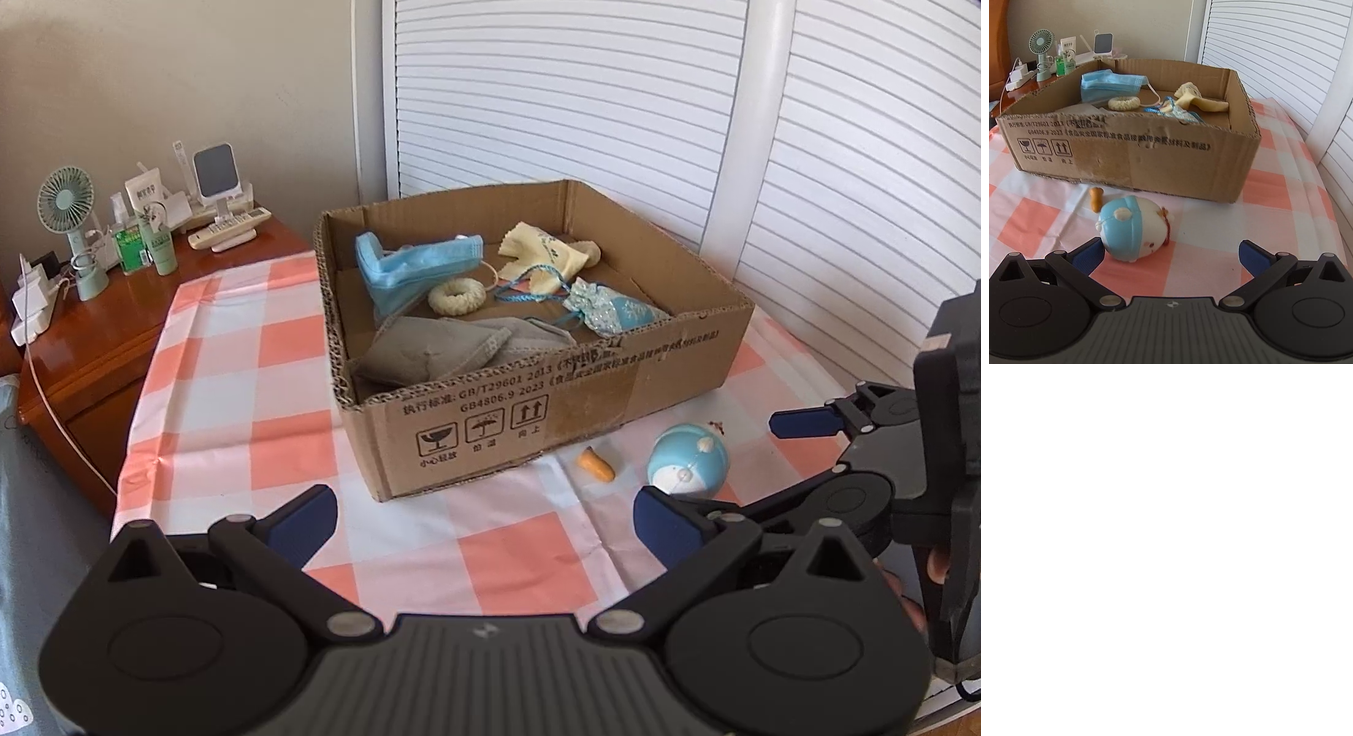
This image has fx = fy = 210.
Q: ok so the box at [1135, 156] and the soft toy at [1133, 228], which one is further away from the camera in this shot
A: the box
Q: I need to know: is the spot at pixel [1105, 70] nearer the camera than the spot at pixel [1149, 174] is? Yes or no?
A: no
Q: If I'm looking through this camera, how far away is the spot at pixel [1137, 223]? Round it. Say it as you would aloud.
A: twelve centimetres
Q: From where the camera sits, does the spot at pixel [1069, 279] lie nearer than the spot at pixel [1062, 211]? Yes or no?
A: yes
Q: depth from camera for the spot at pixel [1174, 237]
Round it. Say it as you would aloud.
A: seventeen centimetres
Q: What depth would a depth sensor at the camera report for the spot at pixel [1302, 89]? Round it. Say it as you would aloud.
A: thirty-five centimetres
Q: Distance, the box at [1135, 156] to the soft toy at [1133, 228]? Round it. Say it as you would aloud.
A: six centimetres
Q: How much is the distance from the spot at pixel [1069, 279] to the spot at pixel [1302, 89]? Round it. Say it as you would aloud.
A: forty-eight centimetres
